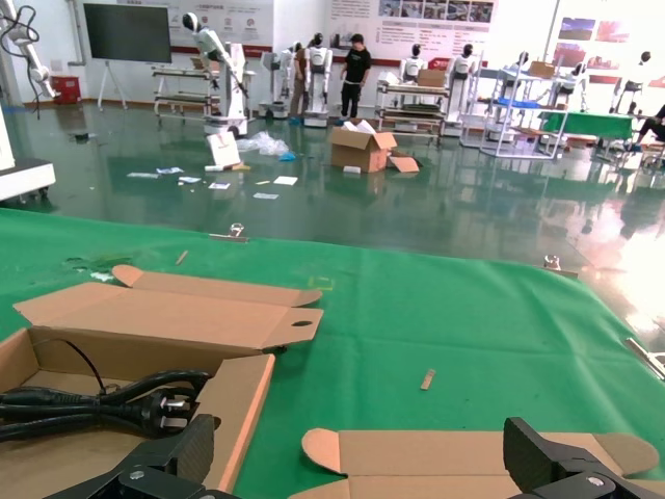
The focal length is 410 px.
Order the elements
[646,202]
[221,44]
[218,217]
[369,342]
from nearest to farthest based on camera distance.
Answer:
[369,342]
[218,217]
[646,202]
[221,44]

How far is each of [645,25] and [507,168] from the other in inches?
98.33

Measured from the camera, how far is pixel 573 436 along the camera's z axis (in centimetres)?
37.8

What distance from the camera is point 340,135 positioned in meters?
4.199

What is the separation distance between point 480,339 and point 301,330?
23.8cm

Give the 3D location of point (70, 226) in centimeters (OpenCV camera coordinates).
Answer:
(-48.6, -4.8, 74.0)

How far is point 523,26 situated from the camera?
198.79 inches

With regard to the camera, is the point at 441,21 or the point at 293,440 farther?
the point at 441,21

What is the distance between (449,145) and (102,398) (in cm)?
547.4

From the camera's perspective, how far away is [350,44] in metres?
5.462

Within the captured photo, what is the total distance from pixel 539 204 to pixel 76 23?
616.4 cm

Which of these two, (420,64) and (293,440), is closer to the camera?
(293,440)

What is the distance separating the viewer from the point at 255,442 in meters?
0.353

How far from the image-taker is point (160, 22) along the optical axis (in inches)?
207.69

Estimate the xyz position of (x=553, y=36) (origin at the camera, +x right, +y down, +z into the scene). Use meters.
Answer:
(2.712, -2.671, 4.995)

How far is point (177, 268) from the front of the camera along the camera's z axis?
639 millimetres

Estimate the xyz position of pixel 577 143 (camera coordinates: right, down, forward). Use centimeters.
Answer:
(336.2, -150.0, 559.3)

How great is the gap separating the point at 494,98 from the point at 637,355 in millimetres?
5176

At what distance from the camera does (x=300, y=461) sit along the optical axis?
0.339m

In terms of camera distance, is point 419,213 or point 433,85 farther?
point 433,85

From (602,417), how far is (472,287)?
0.263 m

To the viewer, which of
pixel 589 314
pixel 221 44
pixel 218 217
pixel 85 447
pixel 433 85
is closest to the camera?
pixel 85 447

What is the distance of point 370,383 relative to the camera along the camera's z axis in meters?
0.434
